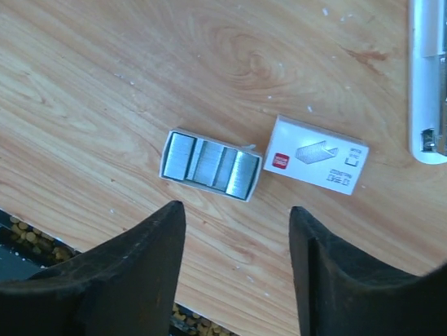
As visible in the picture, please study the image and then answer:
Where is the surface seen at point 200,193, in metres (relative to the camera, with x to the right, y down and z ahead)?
(-0.015, 0.016, 0.225)

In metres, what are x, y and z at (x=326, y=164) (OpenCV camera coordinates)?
(0.060, -0.002, 0.196)

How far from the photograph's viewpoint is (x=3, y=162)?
23.1 cm

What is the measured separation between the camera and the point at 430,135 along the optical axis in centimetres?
19.3

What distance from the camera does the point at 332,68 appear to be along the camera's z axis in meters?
0.20

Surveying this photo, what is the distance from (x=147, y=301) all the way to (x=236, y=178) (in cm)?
12.0

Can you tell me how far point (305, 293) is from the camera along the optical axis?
98 millimetres

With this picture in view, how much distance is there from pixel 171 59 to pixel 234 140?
60 mm

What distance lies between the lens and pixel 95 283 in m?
0.07

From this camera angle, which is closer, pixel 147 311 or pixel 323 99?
pixel 147 311

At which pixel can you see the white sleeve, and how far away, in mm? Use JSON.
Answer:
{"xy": [317, 155], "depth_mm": 196}

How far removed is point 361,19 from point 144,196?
16.8 cm

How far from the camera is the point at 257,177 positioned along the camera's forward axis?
0.20 m

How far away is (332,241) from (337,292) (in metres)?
0.04

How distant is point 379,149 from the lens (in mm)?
208

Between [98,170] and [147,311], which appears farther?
[98,170]

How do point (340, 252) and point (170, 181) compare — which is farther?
point (170, 181)

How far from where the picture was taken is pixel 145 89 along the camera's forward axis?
21.2 centimetres
